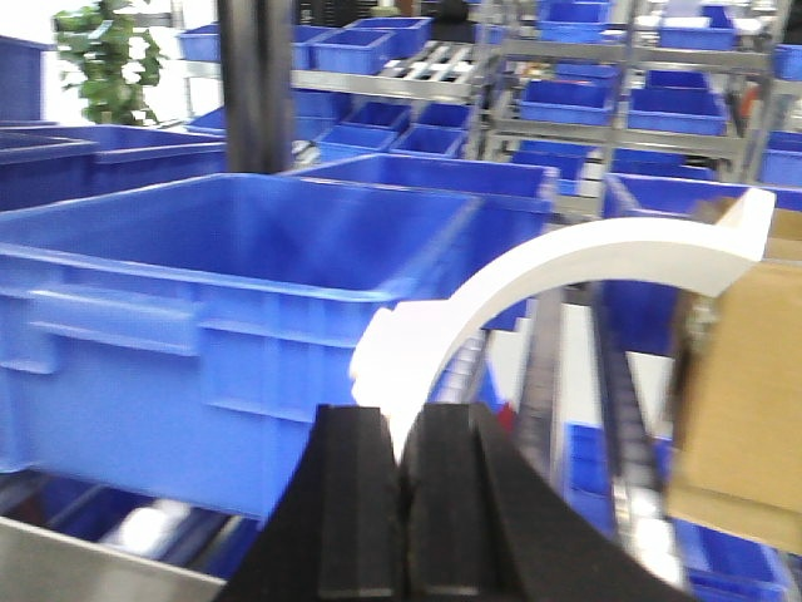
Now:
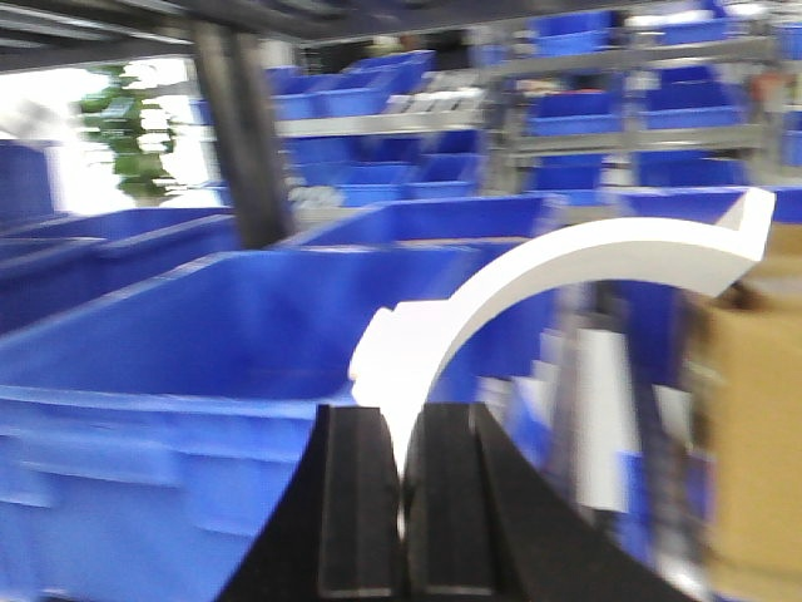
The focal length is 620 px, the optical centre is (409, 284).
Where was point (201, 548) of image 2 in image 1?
[201, 425]
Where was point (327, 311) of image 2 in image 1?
[320, 243]
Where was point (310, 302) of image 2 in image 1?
[304, 232]
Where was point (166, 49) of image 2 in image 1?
out of view
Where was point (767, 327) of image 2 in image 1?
hidden
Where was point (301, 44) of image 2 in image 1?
out of view
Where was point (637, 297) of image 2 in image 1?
hidden
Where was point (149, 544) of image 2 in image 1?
[149, 417]
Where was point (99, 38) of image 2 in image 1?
out of view
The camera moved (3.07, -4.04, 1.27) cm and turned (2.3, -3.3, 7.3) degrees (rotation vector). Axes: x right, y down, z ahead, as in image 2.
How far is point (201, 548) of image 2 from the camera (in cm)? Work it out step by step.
Match in image 1: (201, 425)
Lens distortion: small
With the camera's turn undone = (201, 425) rotated by (-2.3, 3.3, -7.3) degrees = (259, 472)
Parallax in y = 472 - 548 = -76 px
Pixels from centre = 472 - 284 = 188 px
Depth = (focal length × move down - pixels from centre × move ahead) / parallax = (620 × (-4.04) - 188 × 1.27) / (-76) = (-2504.8 - 238.76) / (-76) = -2743.56 / (-76) = 36.1 cm
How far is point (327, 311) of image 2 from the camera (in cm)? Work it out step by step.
Match in image 1: (320, 243)
Lens distortion: small
With the camera's turn undone = (320, 243) rotated by (-2.3, 3.3, -7.3) degrees = (353, 277)
Parallax in y = 277 - 311 = -34 px
Pixels from centre = 277 - 284 = -7 px
Depth = (focal length × move down - pixels from centre × move ahead) / parallax = (620 × (-4.04) - (-7) × 1.27) / (-34) = (-2504.8 - (-8.89)) / (-34) = -2495.91 / (-34) = 73.4 cm
